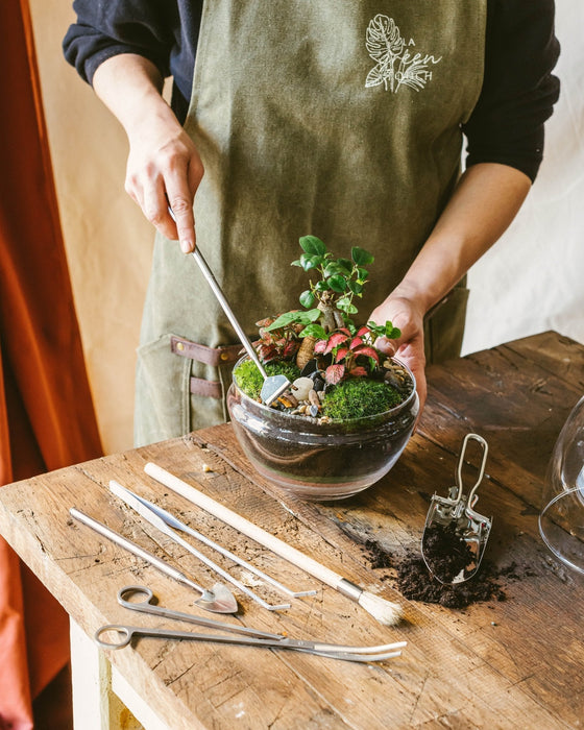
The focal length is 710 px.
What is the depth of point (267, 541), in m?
0.737
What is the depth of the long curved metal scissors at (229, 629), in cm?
62.7
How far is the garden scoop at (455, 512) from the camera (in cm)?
75.7
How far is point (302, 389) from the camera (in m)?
0.757
